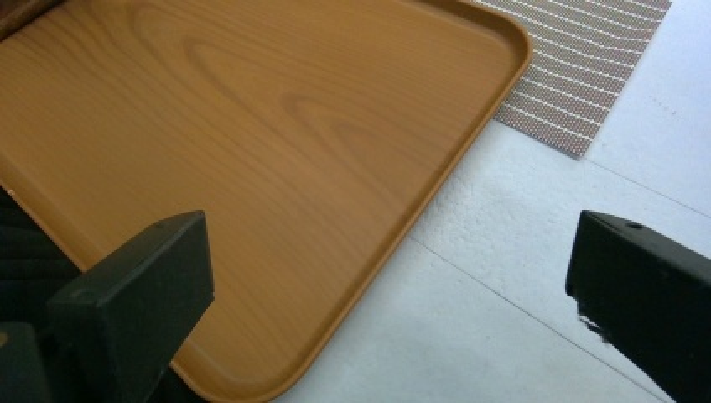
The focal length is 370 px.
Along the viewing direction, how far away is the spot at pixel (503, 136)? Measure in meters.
0.205 m.

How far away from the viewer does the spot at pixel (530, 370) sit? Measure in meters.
0.152 m.

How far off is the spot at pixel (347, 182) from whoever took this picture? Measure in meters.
0.197 m.

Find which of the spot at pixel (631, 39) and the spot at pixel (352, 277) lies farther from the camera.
The spot at pixel (631, 39).

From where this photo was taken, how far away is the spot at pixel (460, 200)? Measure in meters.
0.190 m.

